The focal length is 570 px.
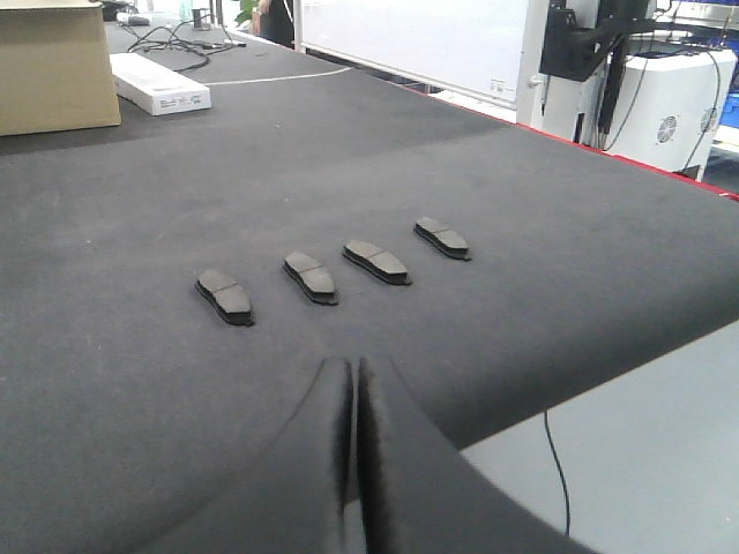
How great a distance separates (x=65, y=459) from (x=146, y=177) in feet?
1.957

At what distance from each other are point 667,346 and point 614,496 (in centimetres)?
97.3

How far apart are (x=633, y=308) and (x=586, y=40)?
134.4cm

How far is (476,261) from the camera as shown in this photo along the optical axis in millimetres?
703

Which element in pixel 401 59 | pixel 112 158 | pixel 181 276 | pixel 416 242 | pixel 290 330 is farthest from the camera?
pixel 401 59

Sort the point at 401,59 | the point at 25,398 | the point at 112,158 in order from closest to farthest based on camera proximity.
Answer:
the point at 25,398 < the point at 112,158 < the point at 401,59

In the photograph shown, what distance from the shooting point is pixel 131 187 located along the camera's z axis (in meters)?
0.902

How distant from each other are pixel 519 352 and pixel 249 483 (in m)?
0.516

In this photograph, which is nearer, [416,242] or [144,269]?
[144,269]

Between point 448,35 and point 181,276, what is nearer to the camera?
point 181,276

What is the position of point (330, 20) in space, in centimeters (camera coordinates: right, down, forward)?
(-8.6, -80.1, 196.4)

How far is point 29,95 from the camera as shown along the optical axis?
1107 mm

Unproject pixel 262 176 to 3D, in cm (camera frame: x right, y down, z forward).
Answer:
(-15.6, -12.9, 95.4)

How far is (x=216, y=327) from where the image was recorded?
575 mm

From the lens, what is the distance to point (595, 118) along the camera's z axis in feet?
6.258

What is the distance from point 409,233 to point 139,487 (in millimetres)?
466

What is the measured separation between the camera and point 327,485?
0.077 meters

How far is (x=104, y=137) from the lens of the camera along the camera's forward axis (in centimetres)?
113.1

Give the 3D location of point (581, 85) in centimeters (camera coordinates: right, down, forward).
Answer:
(72.3, -53.7, 183.8)

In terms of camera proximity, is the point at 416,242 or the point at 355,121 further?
the point at 355,121

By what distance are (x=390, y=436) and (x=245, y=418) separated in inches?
15.98

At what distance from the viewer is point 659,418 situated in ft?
5.358

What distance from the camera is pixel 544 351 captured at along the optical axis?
0.565 meters
